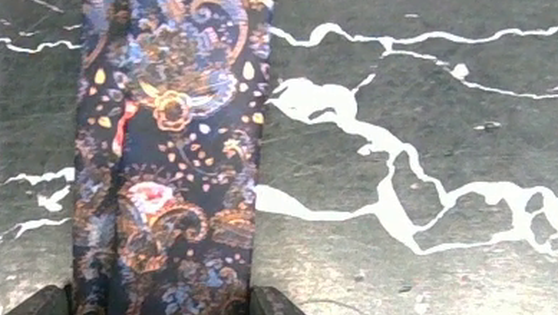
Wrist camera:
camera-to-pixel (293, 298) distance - 15 centimeters
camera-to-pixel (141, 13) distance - 15 centimeters
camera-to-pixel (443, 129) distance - 17 centimeters
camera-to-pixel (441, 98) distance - 17 centimeters
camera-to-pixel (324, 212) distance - 16 centimeters
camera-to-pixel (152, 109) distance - 15 centimeters
